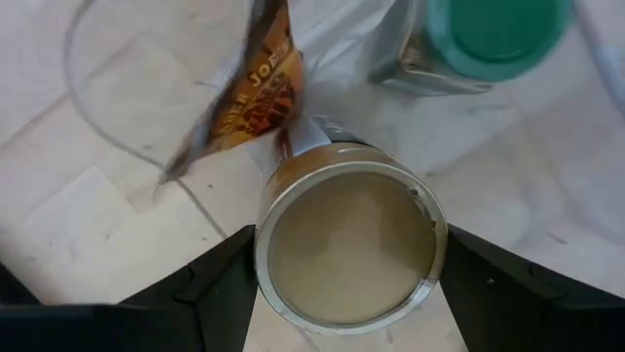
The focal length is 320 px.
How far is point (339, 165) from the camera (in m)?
0.085
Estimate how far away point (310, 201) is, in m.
0.090
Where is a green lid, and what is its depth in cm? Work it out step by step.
Pixel: (493, 35)
Edge pixels: (432, 40), (557, 40)
Size in pixels = 557 - 432 = 125 px
True size ≈ 3.8 cm
Distance = focal length * true size / size in pixels = 320 * 3.8 / 125 = 9.7 cm
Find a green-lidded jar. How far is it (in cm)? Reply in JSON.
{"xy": [456, 45], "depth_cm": 9.5}
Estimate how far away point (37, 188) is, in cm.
22.8
